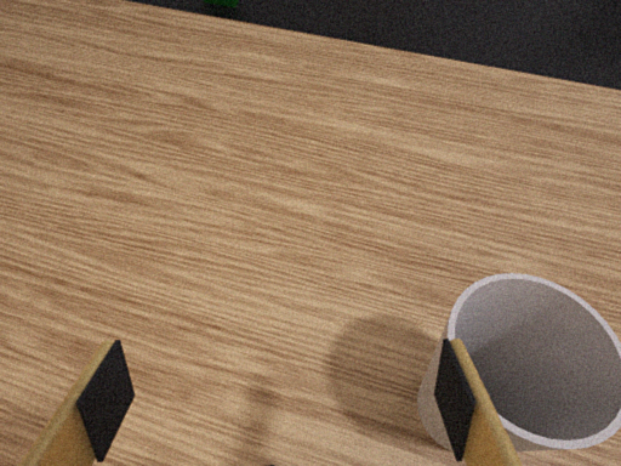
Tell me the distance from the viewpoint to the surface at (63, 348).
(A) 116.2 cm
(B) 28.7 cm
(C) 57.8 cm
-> (B) 28.7 cm
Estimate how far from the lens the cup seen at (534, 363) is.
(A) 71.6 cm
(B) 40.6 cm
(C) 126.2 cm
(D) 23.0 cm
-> (D) 23.0 cm
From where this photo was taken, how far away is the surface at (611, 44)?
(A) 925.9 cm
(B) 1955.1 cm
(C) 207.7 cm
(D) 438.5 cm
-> (C) 207.7 cm
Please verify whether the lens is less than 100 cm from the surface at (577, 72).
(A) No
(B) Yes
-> (A) No
